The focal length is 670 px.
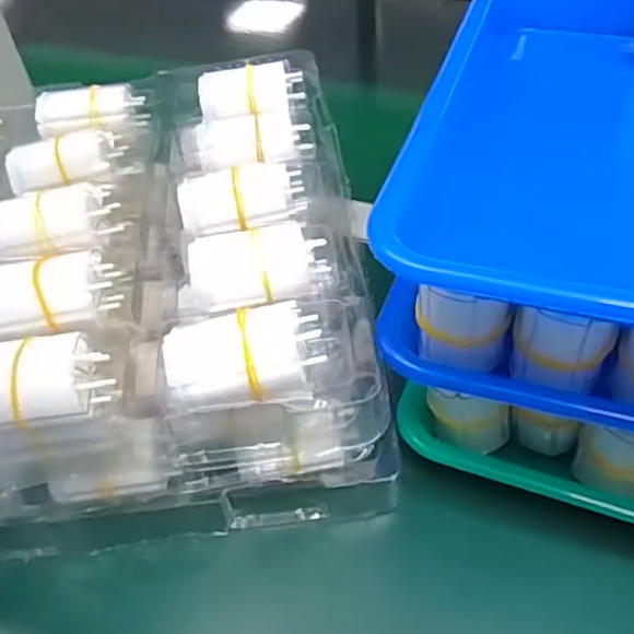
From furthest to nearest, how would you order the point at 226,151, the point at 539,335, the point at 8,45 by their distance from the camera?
the point at 8,45 → the point at 226,151 → the point at 539,335

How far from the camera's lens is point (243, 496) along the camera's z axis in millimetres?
337

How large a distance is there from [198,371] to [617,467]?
0.200 metres

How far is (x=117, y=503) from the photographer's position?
1.093 feet

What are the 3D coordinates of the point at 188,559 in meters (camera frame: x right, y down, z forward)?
(-0.068, 0.127, 0.353)

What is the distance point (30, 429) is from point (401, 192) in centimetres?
18.3

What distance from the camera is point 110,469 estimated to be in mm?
337

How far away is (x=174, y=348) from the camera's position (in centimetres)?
28.1

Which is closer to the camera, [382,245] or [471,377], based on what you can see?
[382,245]

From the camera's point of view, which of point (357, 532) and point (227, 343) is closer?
point (227, 343)

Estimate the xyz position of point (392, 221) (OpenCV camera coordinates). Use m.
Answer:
(0.029, -0.036, 0.255)

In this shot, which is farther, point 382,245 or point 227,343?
point 227,343

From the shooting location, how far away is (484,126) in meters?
0.329

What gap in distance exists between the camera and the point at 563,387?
0.980 ft

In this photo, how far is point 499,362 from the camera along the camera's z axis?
31.2cm

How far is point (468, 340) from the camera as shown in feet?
0.967

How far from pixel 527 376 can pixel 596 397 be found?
0.031 meters

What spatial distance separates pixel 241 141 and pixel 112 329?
0.130 m

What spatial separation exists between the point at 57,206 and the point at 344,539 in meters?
0.280

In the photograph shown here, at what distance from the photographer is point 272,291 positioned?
31.0 cm

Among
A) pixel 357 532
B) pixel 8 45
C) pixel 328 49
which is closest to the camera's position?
pixel 357 532

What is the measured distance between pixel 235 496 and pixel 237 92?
244 millimetres

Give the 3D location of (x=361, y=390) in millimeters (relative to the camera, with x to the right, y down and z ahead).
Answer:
(22, 37, 335)
